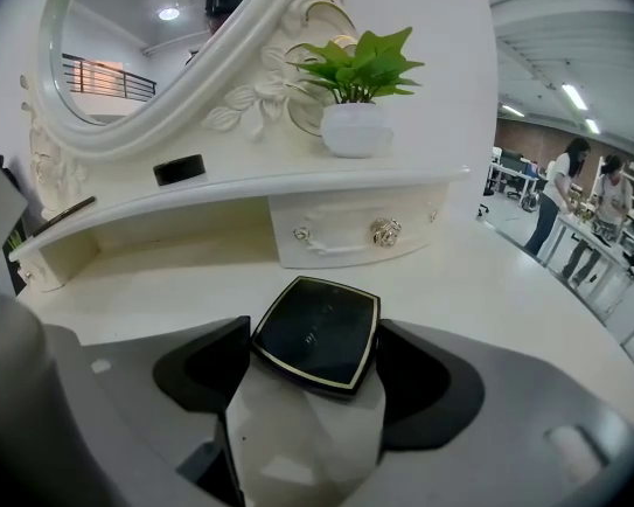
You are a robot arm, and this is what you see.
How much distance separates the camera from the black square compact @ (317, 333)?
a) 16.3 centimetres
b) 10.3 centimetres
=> b)
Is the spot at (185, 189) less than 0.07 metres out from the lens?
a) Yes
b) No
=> b)
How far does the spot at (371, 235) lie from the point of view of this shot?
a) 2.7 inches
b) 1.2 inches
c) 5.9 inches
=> c)
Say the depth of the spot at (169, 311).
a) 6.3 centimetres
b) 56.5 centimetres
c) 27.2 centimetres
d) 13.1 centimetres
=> d)
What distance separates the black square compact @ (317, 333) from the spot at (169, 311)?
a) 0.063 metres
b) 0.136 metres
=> b)
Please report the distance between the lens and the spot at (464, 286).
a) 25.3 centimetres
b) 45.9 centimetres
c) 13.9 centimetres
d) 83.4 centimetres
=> c)
